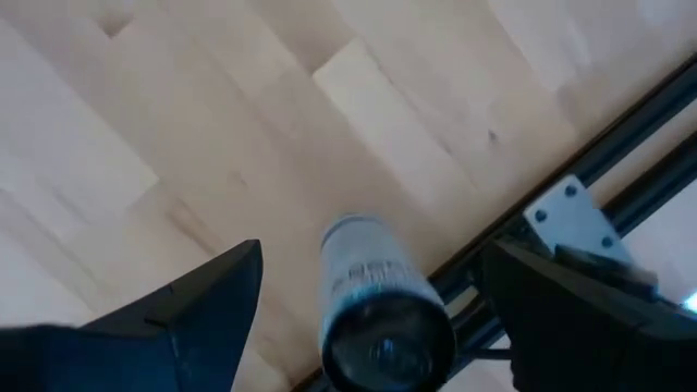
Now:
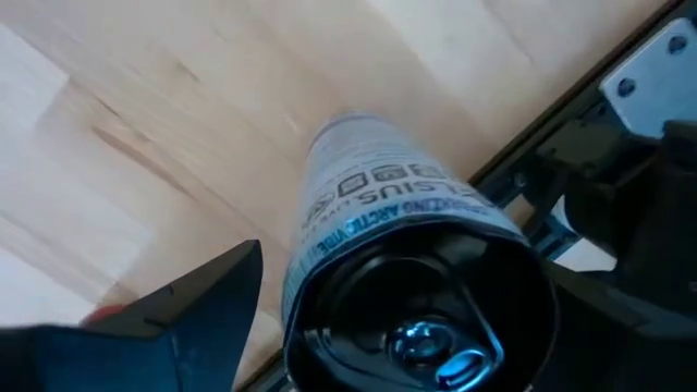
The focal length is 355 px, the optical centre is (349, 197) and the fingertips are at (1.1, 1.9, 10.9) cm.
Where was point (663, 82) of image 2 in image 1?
[565, 215]
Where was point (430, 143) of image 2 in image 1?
[407, 242]
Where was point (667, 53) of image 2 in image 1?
[565, 196]
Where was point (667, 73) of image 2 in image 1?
[566, 210]
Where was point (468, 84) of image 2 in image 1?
[434, 200]
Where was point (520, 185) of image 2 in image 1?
[470, 279]
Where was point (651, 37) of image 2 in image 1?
[555, 184]
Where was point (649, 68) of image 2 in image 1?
[555, 204]
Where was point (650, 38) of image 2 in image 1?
[554, 185]
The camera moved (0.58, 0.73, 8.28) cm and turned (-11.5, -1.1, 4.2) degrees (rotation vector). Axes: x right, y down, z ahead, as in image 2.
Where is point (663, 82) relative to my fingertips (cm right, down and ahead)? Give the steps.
In image 1: (565, 215)
Lens distortion: small
With the camera's turn undone = (565, 215) rotated by (11.5, 1.1, -4.2) degrees = (576, 126)
Parallax in x = 576 - 663 = -87 px
Pixels from centre = 576 - 349 = 227 px
Depth = (focal length * move right - pixels from centre * move ahead) / parallax = (355 * 0.58 - 227 * 8.28) / (-87) = (205.9 - 1879.56) / (-87) = -1673.66 / (-87) = 19.2 cm
Right of the camera ~ 17.2 cm
Down from the camera ~ -6.3 cm
Offset = (right, down, depth) - fingertips = (17.2, -6.3, 19.2) - (1.1, 1.9, 10.9) = (16.1, -8.2, 8.3) cm
Between the fingers? no
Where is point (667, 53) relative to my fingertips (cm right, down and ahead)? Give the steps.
In image 1: (565, 196)
Lens distortion: small
With the camera's turn undone = (565, 196) rotated by (11.5, 1.1, -4.2) degrees = (577, 106)
Parallax in x = 577 - 667 = -90 px
Pixels from centre = 577 - 349 = 228 px
Depth = (focal length * move right - pixels from centre * move ahead) / parallax = (355 * 0.58 - 228 * 8.28) / (-90) = (205.9 - 1887.84) / (-90) = -1681.94 / (-90) = 18.7 cm
Right of the camera = (x - centre x) * depth / focal length = (667 - 349) * 18.7 / 355 = 16.8 cm
Down from the camera = (y - centre y) * depth / focal length = (53 - 197) * 18.7 / 355 = -7.6 cm
Offset = (right, down, depth) - fingertips = (16.8, -7.6, 18.7) - (1.1, 1.9, 10.9) = (15.7, -9.5, 7.8) cm
Between the fingers? no
